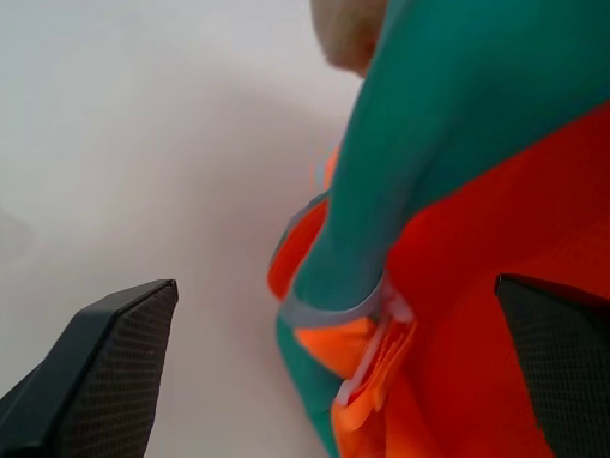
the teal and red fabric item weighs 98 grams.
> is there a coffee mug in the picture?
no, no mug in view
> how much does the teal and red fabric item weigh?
98 grams
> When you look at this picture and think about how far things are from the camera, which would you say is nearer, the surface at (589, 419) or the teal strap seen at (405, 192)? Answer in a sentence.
That's the surface at (589, 419).
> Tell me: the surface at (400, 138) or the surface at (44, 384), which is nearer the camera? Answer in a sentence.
I'd say the surface at (44, 384).
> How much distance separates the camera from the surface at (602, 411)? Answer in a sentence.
Its depth is about 6.9 centimeters.
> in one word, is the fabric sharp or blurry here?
blurry
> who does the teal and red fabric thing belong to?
can't tell who owns it from a photo.
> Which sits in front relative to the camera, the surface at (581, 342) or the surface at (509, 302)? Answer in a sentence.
That's the surface at (581, 342).
